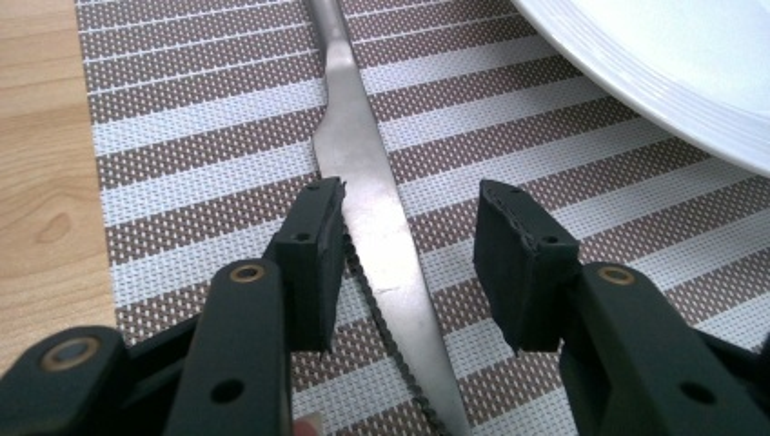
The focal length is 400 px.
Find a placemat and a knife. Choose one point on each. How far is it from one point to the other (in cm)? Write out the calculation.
Placemat: at (207, 95), depth ≈ 12.5 cm
Knife: at (351, 157), depth ≈ 12.1 cm
Offset across the image ≈ 5.0 cm
Depth offset = 12.5 − 12.1 = 0.4 cm
Distance = √(offset across the image² + depth offset²) = √(5.0² + 0.4²) = 5.0 cm
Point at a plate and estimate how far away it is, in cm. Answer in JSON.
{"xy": [674, 55], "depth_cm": 14.7}
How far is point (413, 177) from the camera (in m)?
0.12
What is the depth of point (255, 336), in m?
0.06
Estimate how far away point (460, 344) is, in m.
0.10
